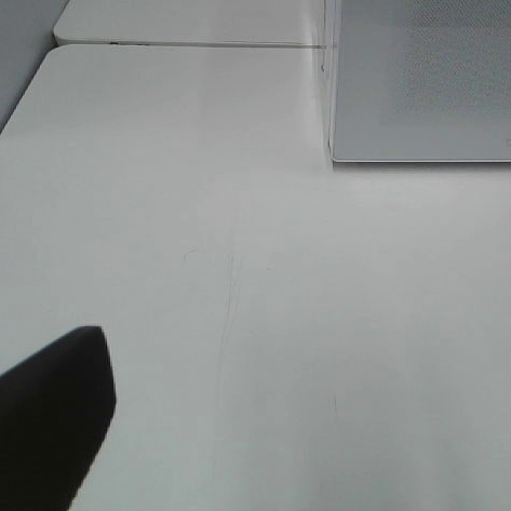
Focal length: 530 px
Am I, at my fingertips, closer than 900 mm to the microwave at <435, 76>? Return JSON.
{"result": true}
